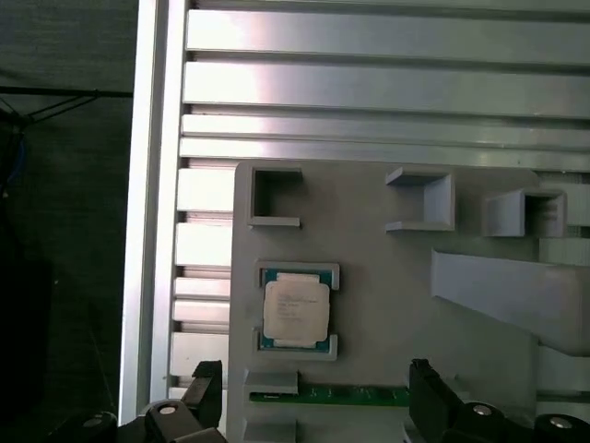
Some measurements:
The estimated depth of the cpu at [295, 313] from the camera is 242 millimeters.
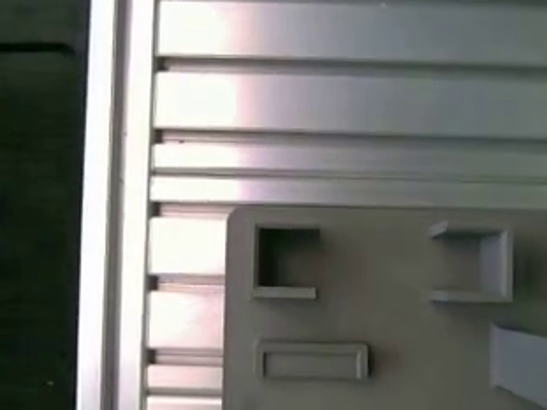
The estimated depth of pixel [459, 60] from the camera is 386 millimeters.
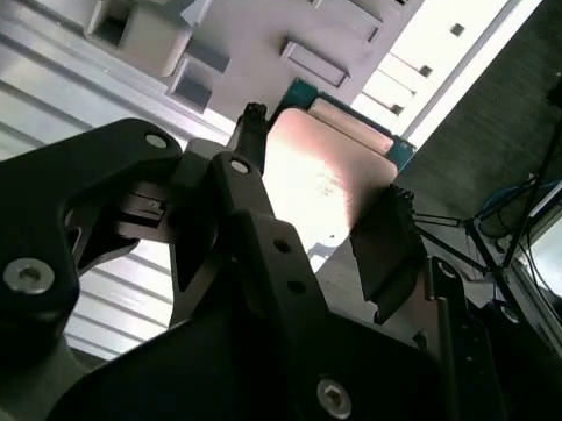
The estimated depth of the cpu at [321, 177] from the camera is 144 millimeters.
